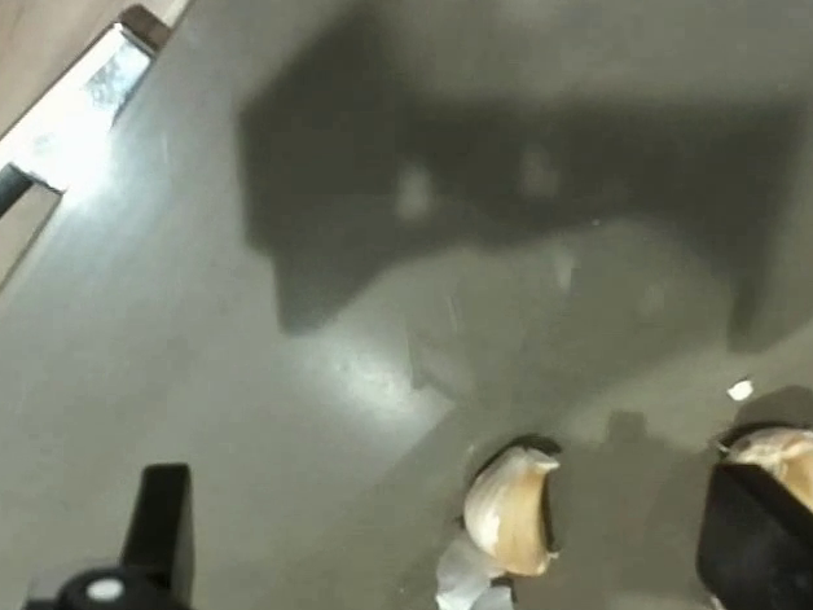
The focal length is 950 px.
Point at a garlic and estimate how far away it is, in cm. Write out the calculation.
Location: (504, 510)
Endpoints: (506, 571), (512, 446)
Span in pixels = sqrt((512 - 506)**2 + (571 - 446)**2) = 125 px
Real span ~ 2.9 cm
Distance from the camera = focal length * real span / span in pixels = 950 * 2.9 / 125 = 22.0 cm
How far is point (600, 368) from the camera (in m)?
0.20
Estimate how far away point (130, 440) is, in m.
0.22
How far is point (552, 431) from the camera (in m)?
0.21
